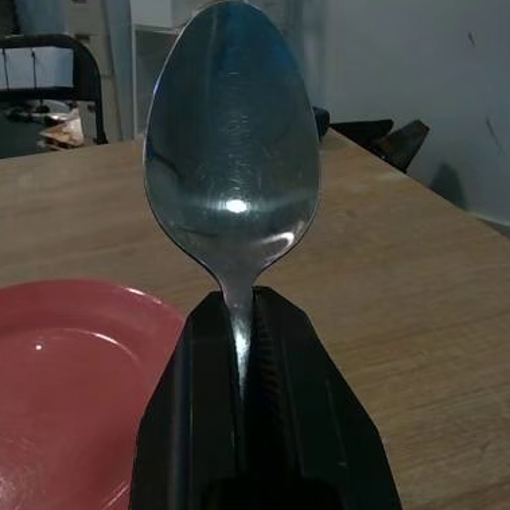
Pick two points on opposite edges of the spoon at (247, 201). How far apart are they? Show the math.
Real span: about 3.8 cm
Opposite edges: (148, 201), (316, 201)
Span in the image = 316 - 148 = 168 px
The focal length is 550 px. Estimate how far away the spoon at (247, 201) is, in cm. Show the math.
Depth = focal length * real span / span in the image = 550 * 3.8 / 168 = 12.4 cm
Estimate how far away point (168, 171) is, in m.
0.125
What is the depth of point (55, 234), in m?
0.481
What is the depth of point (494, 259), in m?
0.406
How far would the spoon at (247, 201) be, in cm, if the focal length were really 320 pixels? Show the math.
Depth = focal length * real span / span in the image = 320 * 3.8 / 168 = 7.2 cm
